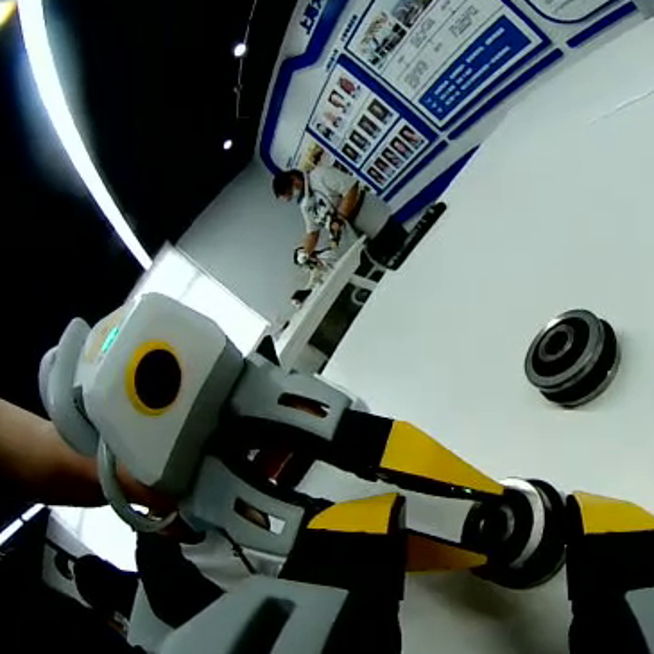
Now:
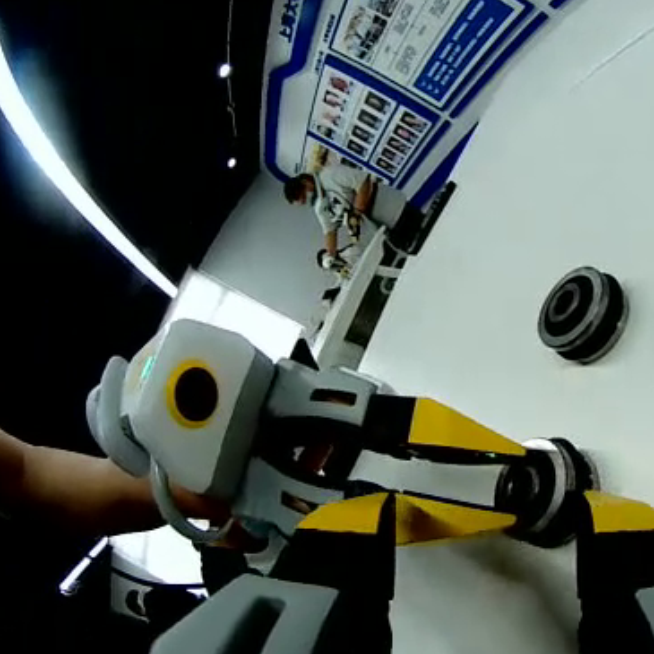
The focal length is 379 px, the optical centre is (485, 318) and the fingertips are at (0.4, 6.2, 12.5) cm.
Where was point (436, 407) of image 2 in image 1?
[414, 433]
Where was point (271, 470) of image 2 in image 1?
[226, 472]
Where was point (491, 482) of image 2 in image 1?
[460, 518]
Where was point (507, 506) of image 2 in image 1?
[478, 544]
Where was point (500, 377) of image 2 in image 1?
[478, 409]
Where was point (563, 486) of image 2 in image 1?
[540, 529]
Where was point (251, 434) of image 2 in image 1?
[209, 429]
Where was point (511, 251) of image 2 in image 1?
[500, 283]
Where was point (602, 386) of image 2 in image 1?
[590, 428]
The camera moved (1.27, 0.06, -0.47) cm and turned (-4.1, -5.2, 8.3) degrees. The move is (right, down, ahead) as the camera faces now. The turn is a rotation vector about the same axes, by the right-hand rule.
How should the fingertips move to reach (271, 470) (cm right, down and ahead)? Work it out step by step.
In image 1: (226, 472)
Lens distortion: too large to triangulate
Estimated depth ≈ 13.9 cm
Right of the camera ≈ -9.5 cm
Down from the camera ≈ 6.7 cm
From the fingertips = (right, down, depth) - fingertips = (-9.5, 6.7, 13.9) - (0.4, 6.2, 12.5) = (-9.9, 0.5, 1.4) cm
Would the fingertips close on that exact spot? no
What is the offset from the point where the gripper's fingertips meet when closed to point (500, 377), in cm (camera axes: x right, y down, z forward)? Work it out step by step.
In image 1: (478, 409)
Lens distortion: small
With the camera's turn undone = (478, 409) rotated by (4.1, 5.2, -8.3) degrees = (523, 379)
Parallax in x = 523 - 500 = 23 px
Pixels from centre = 523 - 485 = 38 px
Depth = (focal length * move right - pixels from centre * move ahead) / parallax = (379 * 1.27 - 38 * (-0.47)) / 23 = (481.33 - (-17.86)) / 23 = 499.19 / 23 = 21.7 cm
Right of the camera = (x - centre x) * depth / focal length = (500 - 485) * 21.7 / 379 = 0.9 cm
Down from the camera = (y - centre y) * depth / focal length = (377 - 318) * 21.7 / 379 = 3.4 cm
From the fingertips = (right, down, depth) - fingertips = (0.9, 3.4, 21.7) - (0.4, 6.2, 12.5) = (0.5, -2.8, 9.2) cm
Would the fingertips close on that exact spot? no
